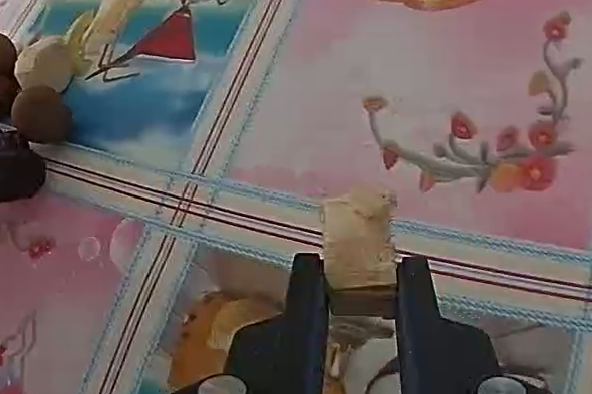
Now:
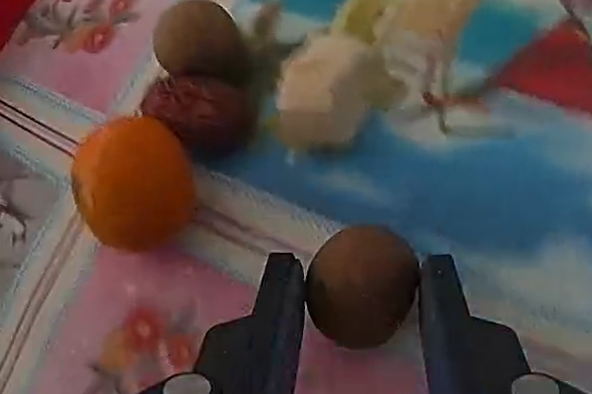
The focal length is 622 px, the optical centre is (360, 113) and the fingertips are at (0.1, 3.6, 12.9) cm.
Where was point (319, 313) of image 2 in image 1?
out of view
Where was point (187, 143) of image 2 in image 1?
out of view
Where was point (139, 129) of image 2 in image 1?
out of view
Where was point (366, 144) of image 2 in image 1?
[67, 94]
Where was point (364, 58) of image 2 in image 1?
[57, 46]
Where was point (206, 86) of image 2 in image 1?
out of view
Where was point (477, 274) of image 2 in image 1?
[109, 151]
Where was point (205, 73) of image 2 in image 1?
out of view
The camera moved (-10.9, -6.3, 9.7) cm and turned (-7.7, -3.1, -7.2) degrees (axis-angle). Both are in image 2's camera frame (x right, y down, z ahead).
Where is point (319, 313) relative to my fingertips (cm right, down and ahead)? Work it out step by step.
Match in image 1: out of view, so can't triangulate
Depth ~ 11.9 cm
Right of the camera ~ -0.8 cm
Down from the camera ~ 4.0 cm
Offset = (right, down, depth) - fingertips = (-0.8, 4.0, 11.9) - (0.1, 3.6, 12.9) = (-0.9, 0.4, -1.0) cm
Would closing now pinch that exact spot? yes
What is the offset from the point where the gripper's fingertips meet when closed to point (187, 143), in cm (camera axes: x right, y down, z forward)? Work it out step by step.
Match in image 1: out of view, so can't triangulate
Depth ~ 14.9 cm
Right of the camera ~ -4.3 cm
Down from the camera ~ 0.8 cm
Offset = (right, down, depth) - fingertips = (-4.3, 0.8, 14.9) - (0.1, 3.6, 12.9) = (-4.4, -2.8, 2.0) cm
Would closing now pinch that exact spot? no
